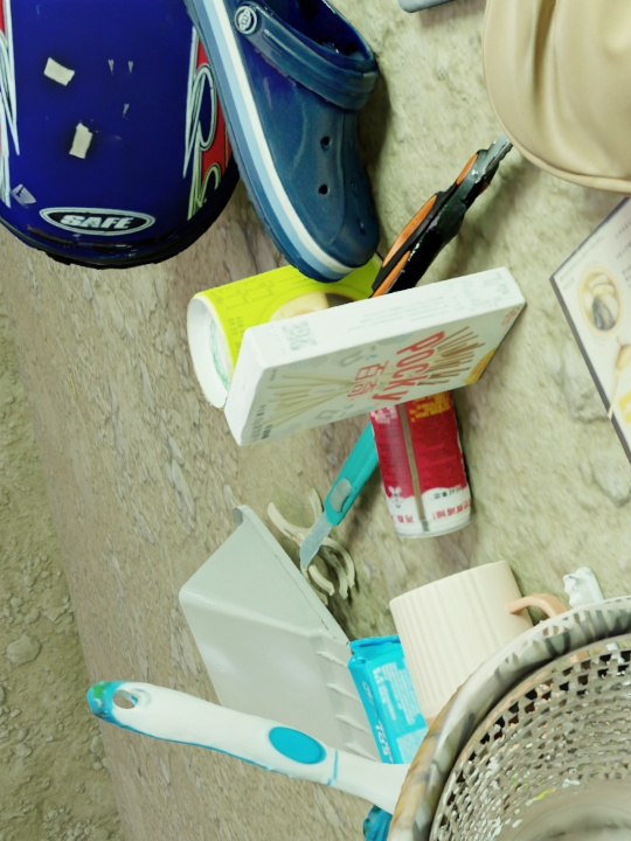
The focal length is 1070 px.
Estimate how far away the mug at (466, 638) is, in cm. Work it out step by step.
Endpoints: (415, 695), (588, 568)
True size ~ 12.8 cm
Size in pixels = sqrt((588 - 415)**2 + (695 - 568)**2) = 215 px
Distance = focal length * true size / size in pixels = 1070 * 12.8 / 215 = 63.7 cm
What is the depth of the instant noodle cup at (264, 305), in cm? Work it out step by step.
Endpoints: (200, 388), (376, 254)
True size ~ 15.1 cm
Size in pixels = sqrt((376 - 200)**2 + (388 - 254)**2) = 221 px
Distance = focal length * true size / size in pixels = 1070 * 15.1 / 221 = 73.1 cm
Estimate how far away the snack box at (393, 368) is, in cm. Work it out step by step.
Endpoints: (229, 392), (522, 311)
True size ~ 16.5 cm
Size in pixels = sqrt((522 - 229)**2 + (392 - 311)**2) = 304 px
Distance = focal length * true size / size in pixels = 1070 * 16.5 / 304 = 58.1 cm
